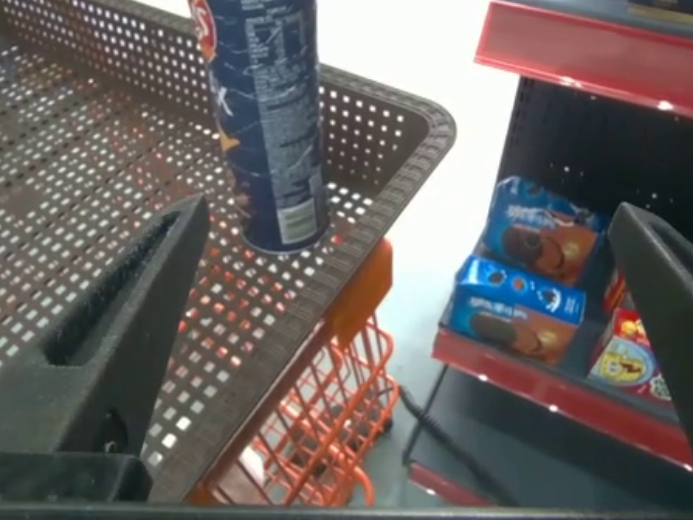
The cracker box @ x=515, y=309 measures fourteen centimetres across.
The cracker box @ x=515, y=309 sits fifty-eight centimetres from the camera.
